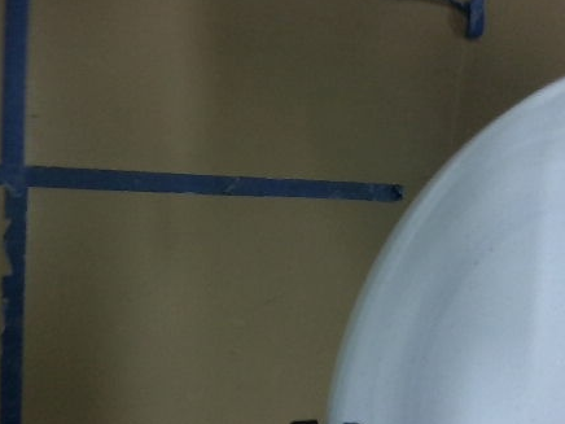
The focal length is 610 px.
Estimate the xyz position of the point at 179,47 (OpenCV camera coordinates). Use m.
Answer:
(-0.051, -0.081, 0.305)

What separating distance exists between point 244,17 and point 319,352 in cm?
19.5

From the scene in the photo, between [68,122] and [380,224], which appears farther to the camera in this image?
[380,224]

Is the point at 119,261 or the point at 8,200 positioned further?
the point at 119,261

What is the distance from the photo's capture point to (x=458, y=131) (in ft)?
1.219

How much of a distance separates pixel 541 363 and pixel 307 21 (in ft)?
0.701

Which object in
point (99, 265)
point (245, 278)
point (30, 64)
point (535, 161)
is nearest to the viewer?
point (535, 161)

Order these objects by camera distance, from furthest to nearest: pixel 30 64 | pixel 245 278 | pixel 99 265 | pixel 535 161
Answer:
pixel 245 278 → pixel 99 265 → pixel 30 64 → pixel 535 161

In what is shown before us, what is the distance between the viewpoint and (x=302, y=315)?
13.97 inches

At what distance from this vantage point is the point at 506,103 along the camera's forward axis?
0.381 metres

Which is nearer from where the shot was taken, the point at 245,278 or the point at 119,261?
the point at 119,261

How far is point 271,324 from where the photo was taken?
348 millimetres

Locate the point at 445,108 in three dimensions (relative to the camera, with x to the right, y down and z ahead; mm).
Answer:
(97, -62, 366)

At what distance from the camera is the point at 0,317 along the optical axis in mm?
294

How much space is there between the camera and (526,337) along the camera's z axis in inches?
7.42

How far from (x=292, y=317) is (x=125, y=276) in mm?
100

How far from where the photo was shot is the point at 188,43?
0.306 m

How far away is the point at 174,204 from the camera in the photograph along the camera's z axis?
1.038 feet

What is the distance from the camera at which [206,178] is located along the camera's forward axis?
0.320 m

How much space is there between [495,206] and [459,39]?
212 millimetres

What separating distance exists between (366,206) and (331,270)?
0.140 feet

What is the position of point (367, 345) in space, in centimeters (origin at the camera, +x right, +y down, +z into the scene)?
(2.4, 3.8, 17.2)

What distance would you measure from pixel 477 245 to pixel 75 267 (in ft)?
0.669
